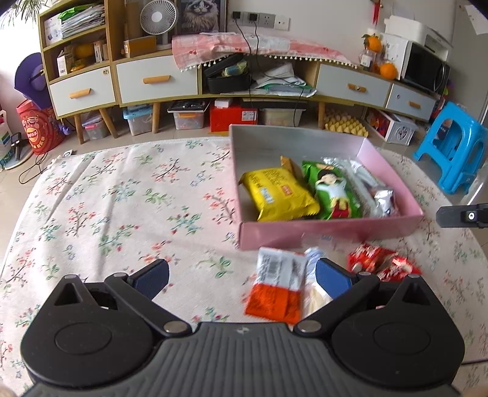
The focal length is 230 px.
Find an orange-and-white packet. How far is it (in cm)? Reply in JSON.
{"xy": [277, 294], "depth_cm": 19.2}
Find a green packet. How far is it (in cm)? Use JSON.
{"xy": [331, 188], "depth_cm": 24.7}
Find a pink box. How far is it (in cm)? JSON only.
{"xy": [256, 146], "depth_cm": 36.0}
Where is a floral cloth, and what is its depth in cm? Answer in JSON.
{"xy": [100, 214], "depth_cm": 25.2}
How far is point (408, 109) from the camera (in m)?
1.027
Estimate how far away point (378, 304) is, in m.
0.079
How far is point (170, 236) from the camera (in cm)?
24.0
